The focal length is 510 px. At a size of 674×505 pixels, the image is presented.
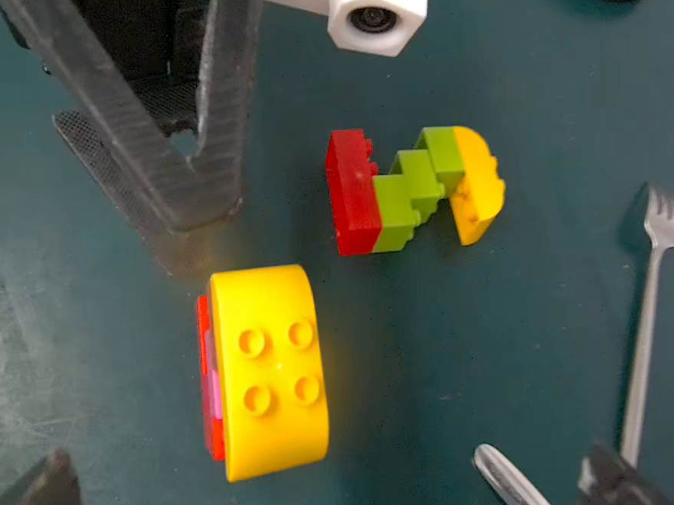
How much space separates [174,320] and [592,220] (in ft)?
0.92

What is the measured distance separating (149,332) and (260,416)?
10.6 cm

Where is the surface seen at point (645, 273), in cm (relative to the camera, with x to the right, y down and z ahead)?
(20.0, 1.0, 34.8)

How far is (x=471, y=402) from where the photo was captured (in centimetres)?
28.8

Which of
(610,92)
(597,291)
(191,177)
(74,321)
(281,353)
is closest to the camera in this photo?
(191,177)

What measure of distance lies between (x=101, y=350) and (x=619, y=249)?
1.061ft

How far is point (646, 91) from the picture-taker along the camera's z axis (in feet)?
1.41

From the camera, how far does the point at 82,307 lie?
26.7 cm

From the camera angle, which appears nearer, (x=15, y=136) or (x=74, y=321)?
(x=74, y=321)

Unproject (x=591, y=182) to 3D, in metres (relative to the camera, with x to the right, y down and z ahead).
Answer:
(0.182, -0.049, 0.374)

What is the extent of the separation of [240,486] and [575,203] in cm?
27.3

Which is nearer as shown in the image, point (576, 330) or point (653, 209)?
point (576, 330)

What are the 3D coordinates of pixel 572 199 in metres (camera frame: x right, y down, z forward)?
(0.163, -0.037, 0.364)

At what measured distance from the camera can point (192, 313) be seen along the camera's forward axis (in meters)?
0.28

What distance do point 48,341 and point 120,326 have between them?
0.03 m

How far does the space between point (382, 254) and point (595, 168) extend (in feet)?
0.60

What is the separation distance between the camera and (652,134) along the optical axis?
1.338 ft

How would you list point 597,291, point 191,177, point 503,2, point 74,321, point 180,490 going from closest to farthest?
point 191,177, point 180,490, point 74,321, point 597,291, point 503,2

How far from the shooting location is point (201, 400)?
0.26 meters

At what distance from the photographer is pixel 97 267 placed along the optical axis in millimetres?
277

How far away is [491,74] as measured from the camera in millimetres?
404

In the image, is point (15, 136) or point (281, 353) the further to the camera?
point (15, 136)

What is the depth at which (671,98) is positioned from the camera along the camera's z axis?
0.43 metres
